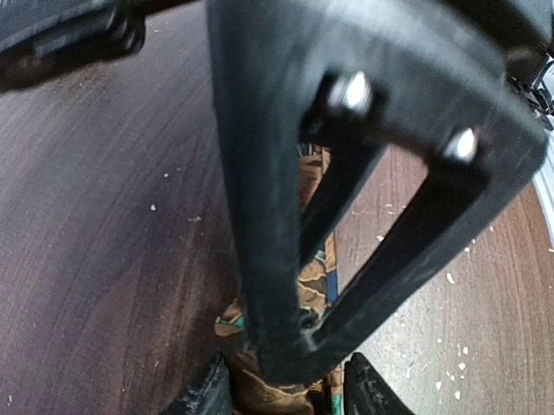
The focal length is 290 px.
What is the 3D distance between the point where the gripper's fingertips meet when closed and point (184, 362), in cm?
4.5

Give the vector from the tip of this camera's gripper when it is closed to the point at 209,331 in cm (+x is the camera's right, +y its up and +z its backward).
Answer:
(-3.3, 0.4, -2.2)

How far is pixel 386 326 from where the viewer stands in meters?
0.123

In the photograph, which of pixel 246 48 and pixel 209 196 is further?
pixel 209 196

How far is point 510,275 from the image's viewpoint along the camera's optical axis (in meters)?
0.143

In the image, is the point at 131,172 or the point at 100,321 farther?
the point at 131,172

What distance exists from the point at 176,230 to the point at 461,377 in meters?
0.161

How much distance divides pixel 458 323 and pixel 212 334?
0.121 m

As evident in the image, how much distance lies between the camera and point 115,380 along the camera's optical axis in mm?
97

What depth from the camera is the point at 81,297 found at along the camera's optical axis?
113mm

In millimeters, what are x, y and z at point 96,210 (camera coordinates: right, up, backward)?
(-103, 3, -137)

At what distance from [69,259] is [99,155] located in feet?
0.232

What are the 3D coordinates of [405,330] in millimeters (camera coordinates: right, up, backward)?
(57, -54, -123)

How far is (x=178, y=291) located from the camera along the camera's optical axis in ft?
0.399

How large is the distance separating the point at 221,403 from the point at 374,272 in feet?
0.228

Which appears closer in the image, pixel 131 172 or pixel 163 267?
pixel 163 267

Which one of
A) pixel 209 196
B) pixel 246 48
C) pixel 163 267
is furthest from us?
pixel 209 196

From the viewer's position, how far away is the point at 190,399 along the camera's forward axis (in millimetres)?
63

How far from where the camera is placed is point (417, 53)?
2.9 cm

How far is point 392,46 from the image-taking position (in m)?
0.029

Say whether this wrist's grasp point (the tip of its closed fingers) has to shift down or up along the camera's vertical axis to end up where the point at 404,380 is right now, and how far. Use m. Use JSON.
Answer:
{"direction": "down", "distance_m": 0.022}

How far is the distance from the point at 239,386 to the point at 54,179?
0.163 m

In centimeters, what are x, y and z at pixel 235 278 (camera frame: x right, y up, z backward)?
(-2.2, -2.8, -12.8)

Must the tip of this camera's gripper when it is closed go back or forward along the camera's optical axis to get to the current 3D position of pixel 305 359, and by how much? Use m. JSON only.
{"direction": "back", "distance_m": 0.035}

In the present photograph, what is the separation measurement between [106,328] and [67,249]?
5.0 cm

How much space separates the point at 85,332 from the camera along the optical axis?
0.105 metres

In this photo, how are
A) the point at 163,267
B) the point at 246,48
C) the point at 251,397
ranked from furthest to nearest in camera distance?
1. the point at 163,267
2. the point at 251,397
3. the point at 246,48
